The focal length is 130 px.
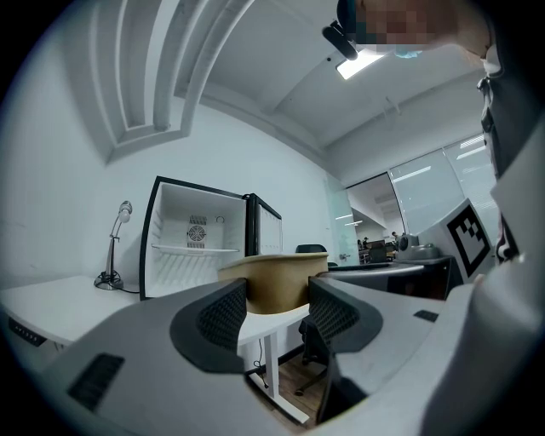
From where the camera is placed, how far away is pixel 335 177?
2.56 m

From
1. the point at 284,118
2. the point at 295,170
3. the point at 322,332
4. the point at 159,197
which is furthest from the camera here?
the point at 284,118

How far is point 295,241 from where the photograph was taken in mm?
1273

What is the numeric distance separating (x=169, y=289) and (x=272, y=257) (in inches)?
26.35

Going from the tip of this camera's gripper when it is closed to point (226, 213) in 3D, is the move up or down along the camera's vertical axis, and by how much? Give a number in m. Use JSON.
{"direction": "up", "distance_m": 0.074}

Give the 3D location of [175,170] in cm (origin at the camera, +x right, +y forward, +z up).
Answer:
(-69.0, 73.6, 32.2)

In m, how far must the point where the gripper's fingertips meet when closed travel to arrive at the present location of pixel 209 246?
0.66

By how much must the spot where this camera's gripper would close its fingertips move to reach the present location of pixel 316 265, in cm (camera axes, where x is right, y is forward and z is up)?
(3.3, 0.9, 0.6)

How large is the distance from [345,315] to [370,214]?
11.196ft

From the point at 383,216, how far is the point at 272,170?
2.60m

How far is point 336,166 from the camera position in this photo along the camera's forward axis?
8.441 ft

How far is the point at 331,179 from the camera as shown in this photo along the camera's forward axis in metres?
2.31

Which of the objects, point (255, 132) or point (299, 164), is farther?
point (299, 164)

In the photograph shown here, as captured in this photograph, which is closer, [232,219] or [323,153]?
[232,219]

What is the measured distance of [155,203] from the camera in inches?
14.61

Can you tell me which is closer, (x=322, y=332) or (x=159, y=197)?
(x=322, y=332)

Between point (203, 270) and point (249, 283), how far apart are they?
633mm

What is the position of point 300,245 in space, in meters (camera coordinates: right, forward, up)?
(0.254, 1.264, -0.292)

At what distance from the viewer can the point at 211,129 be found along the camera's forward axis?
995 millimetres

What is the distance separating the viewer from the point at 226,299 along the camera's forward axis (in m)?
0.08

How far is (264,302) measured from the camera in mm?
104

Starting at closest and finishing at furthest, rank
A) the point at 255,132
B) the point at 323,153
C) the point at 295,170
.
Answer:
the point at 255,132, the point at 295,170, the point at 323,153

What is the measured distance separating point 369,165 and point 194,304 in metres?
2.92

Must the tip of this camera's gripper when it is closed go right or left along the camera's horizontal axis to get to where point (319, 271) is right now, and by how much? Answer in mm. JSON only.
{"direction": "right", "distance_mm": 37}

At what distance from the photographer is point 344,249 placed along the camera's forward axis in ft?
6.17

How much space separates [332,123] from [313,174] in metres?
1.33

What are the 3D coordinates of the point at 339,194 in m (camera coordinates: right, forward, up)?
(1.247, 2.317, 0.433)
